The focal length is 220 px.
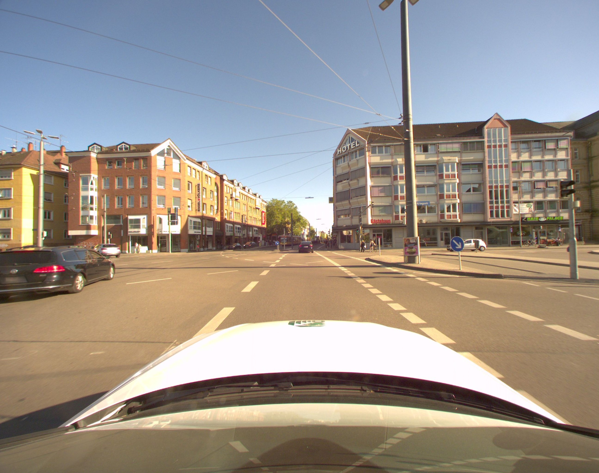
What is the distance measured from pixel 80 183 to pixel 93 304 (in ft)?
151

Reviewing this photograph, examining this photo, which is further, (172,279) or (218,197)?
(218,197)

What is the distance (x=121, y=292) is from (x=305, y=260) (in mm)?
10940

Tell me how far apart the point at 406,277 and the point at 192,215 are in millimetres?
43027

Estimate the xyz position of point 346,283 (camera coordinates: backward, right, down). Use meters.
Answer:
(-7.27, 1.41, 1.55)

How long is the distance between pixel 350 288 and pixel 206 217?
4661 centimetres

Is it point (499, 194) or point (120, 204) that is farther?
point (120, 204)

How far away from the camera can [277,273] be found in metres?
10.1

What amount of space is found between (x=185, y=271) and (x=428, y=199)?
34.2 metres

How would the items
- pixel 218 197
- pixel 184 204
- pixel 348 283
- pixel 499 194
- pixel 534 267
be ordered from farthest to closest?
pixel 218 197 > pixel 184 204 > pixel 499 194 > pixel 534 267 > pixel 348 283

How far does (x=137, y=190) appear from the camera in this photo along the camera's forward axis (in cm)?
3767

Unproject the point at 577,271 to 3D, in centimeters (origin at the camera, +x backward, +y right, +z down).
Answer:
(-865, 1058, 138)

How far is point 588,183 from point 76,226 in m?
81.2

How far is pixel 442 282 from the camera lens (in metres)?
7.21

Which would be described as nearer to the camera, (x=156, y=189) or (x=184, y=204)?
(x=156, y=189)

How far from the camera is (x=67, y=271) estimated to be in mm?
6041

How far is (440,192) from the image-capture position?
39.3 m

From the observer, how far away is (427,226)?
109 ft

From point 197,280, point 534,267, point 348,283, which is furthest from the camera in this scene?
point 534,267

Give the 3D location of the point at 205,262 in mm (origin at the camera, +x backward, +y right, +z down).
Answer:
(-17809, -7821, 2140)

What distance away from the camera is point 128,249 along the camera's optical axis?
37513mm

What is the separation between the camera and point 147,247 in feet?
148

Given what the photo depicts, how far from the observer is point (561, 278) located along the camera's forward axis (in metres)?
7.25
